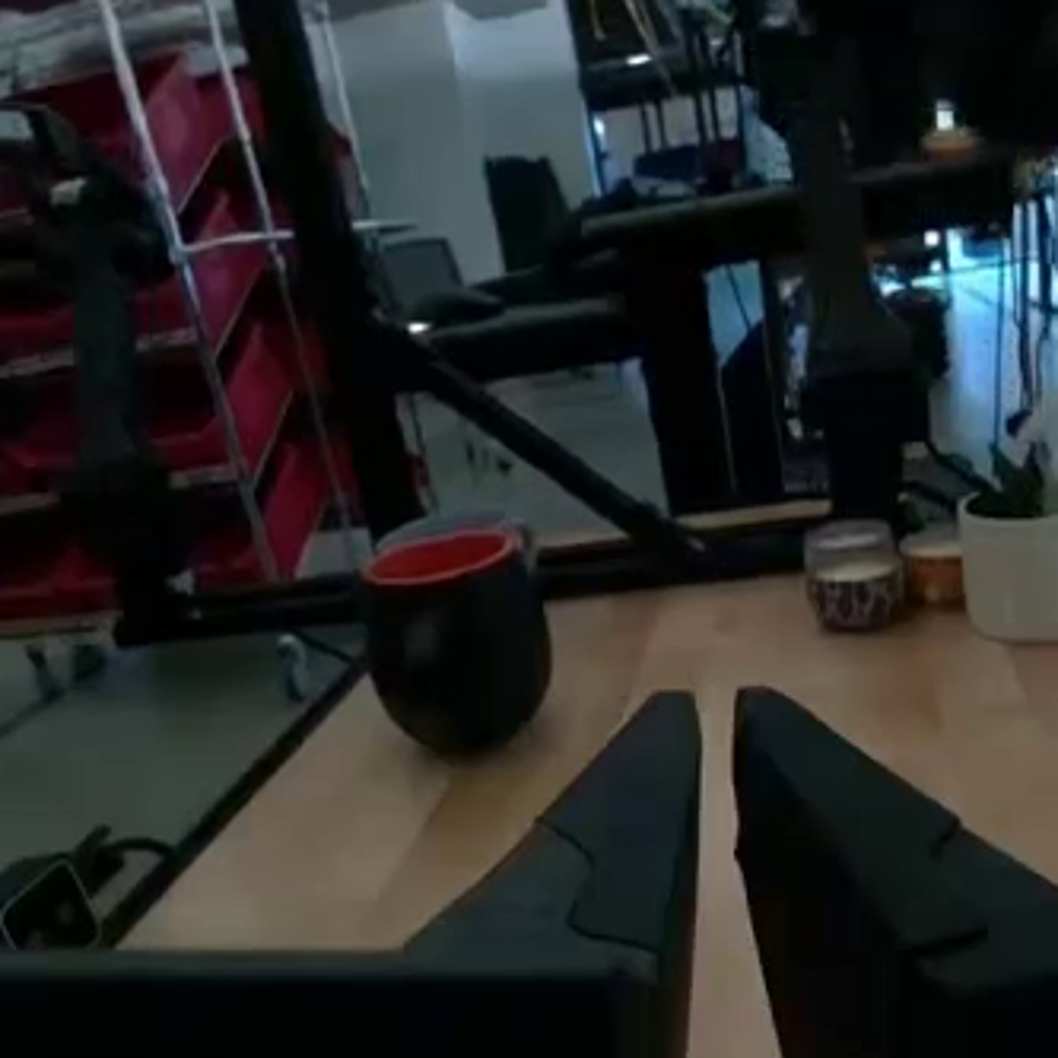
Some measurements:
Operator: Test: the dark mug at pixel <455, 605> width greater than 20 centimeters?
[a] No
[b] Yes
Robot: [a]
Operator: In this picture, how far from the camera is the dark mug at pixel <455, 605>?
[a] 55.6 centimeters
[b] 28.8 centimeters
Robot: [a]
